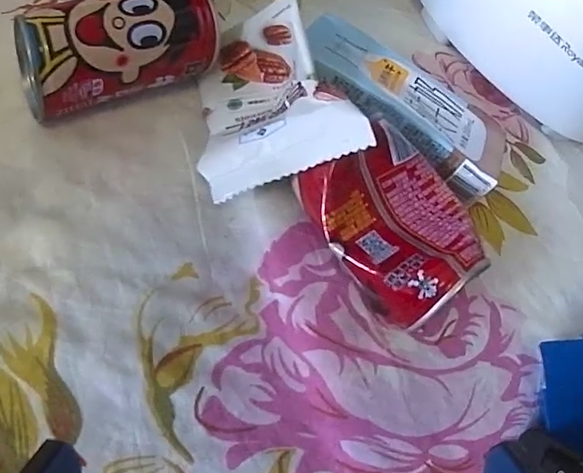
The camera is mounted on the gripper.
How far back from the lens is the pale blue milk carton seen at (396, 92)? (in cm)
22.1 cm.
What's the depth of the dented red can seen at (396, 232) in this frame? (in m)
0.192 m.
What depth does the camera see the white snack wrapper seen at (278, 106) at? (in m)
0.201 m.
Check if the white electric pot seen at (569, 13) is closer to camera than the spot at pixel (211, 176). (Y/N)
N.
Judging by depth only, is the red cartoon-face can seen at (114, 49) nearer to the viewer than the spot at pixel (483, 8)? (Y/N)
Y.
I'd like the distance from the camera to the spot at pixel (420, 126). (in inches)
8.6 in.
